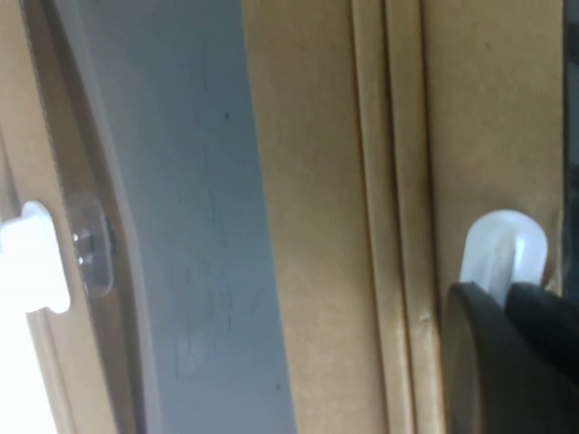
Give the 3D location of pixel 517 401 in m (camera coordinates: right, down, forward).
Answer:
(0.030, 0.023, 0.072)

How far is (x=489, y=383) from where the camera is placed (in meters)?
0.078

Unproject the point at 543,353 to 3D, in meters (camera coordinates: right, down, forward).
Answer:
(0.043, 0.022, 0.092)

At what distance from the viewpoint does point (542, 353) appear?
0.298 ft

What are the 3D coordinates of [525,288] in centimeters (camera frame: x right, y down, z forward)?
(4.9, 1.3, 11.0)

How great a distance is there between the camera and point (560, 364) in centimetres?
9.1

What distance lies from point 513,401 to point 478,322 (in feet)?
0.085

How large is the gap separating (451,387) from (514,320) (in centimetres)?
2.0

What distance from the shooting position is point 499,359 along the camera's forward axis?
0.274 ft

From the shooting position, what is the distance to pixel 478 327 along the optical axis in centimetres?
9.5

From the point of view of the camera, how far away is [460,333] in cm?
10.6

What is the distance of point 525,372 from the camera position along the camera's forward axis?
0.080 metres

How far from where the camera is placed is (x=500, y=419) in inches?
2.65

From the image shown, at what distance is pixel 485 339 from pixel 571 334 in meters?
0.015

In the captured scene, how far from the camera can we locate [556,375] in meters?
0.080
